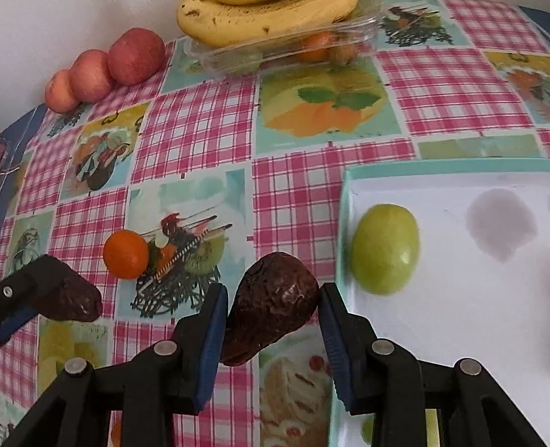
**Question:** Of the spot at pixel (387, 324) and the spot at pixel (162, 122), which is a longer way from the camera? Answer in a sentence.
**Answer:** The spot at pixel (162, 122) is further.

**Question:** Any idea how far the spot at pixel (89, 190) is from the spot at pixel (379, 54)? Give it in cm. Tell me briefly.
**Answer:** Straight line: 33.1 centimeters.

**Question:** For this image, determine the depth of the spot at pixel (485, 345). Give it in cm. Tell me briefly.
**Answer:** Around 13.9 centimeters.

**Question:** What distance separates the spot at pixel (379, 54) from the camera? Give it in cm. Answer in a sentence.
**Answer:** The spot at pixel (379, 54) sits about 25.1 centimeters away.

**Question:** Where along the depth axis is the spot at pixel (207, 65), counting from the camera? Give it in cm. Tell me briefly.
**Answer:** About 24.0 centimeters from the camera.

